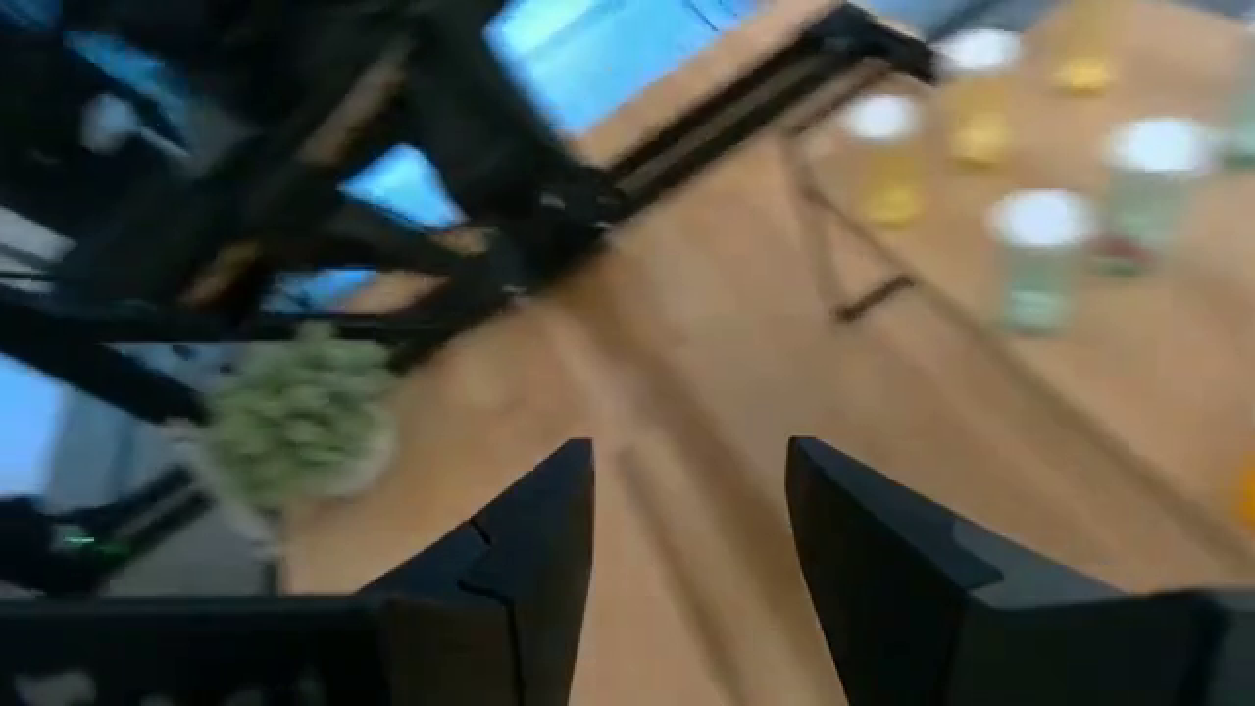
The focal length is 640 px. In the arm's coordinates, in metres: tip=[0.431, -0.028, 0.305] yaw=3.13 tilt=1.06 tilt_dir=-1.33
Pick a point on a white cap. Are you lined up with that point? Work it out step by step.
White cap: at (1040, 218)
Going straight down, the gripper lands: below the picture
Error right in the picture ≈ 0.097 m
Error up in the picture ≈ 0.120 m
Picture right, in the arm's axes = (cos(yaw), sin(yaw)) = (cos(3.13), sin(3.13)) = (-1.000, 0.012)
Picture up, in the arm's axes = (-sin(yaw), cos(yaw)) = (-0.012, -1.000)
Move = error right × picture right + error up × picture up = 0.097 × (-1.000, 0.012) + 0.120 × (-0.012, -1.000) = (-0.098, -0.119) m
Target = tip + move = (0.431, -0.028) + (-0.098, -0.119) = (0.333, -0.147) m
Length of the move = √((-0.098)² + (-0.119)²) = 0.154 m
Lined up (within 0.02 m)? 0.154 ≥ 0.02, so no
